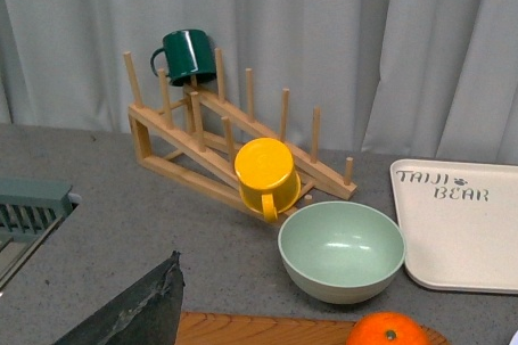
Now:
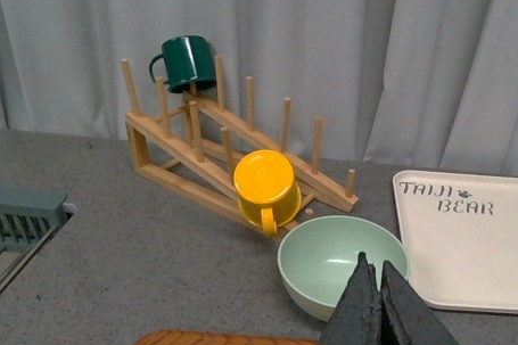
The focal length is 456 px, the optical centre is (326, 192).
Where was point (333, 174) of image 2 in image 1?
[331, 164]
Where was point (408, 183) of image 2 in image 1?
[405, 172]
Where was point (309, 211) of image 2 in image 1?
[308, 197]
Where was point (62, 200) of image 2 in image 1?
[67, 191]
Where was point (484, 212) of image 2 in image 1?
[479, 198]
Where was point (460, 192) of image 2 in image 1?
[456, 180]
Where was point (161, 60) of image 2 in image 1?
[162, 54]
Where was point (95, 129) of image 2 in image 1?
[97, 122]
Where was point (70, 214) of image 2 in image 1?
[75, 204]
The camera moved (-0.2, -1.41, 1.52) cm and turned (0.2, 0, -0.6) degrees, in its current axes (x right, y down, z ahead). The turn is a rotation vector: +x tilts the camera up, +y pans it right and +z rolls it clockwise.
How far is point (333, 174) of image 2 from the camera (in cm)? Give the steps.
Match in image 1: (331, 164)
Lens distortion: small
Corrected for the turn = (331, 164) rotated by (-0.2, 0, 0.6) degrees = (331, 166)
Parallax in y = 166 - 174 = -8 px, too small to triangulate
Estimated depth ≈ 71.8 cm
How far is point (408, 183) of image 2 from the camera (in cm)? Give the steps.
Match in image 1: (405, 172)
Lens distortion: small
Corrected for the turn = (405, 172) rotated by (-0.2, 0, 0.6) degrees = (405, 174)
Parallax in y = 174 - 183 = -9 px, too small to triangulate
Estimated depth ≈ 71.1 cm
